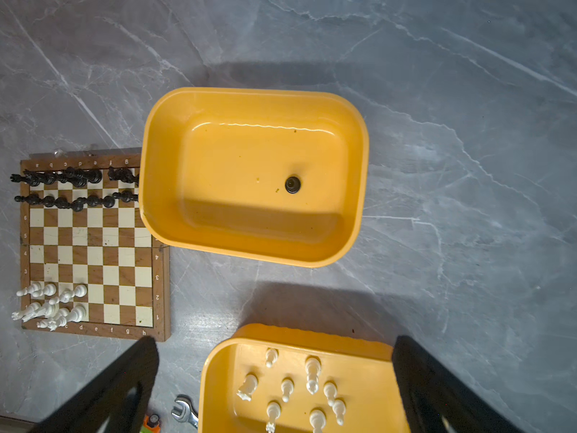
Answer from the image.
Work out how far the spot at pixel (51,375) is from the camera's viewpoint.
approx. 14.4 inches
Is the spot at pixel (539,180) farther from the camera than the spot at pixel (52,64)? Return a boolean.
false
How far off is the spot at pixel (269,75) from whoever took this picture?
approx. 12.3 inches
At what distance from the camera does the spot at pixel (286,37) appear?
approx. 12.1 inches
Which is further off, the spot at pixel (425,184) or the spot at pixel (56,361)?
the spot at pixel (56,361)
